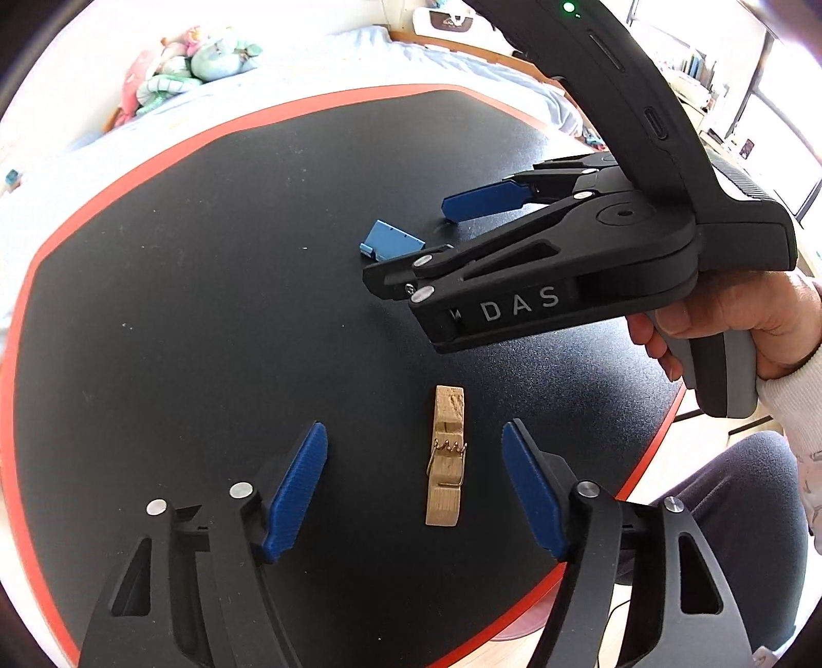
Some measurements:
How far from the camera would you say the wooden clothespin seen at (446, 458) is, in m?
Close to 0.118 m.
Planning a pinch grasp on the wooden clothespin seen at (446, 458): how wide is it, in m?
Something like 0.014 m.
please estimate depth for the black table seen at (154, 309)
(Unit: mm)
Around 142 mm.
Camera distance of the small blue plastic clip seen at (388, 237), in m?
0.163 m, roughly.
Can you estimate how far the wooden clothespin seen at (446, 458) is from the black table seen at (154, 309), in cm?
About 18.4 cm apart.
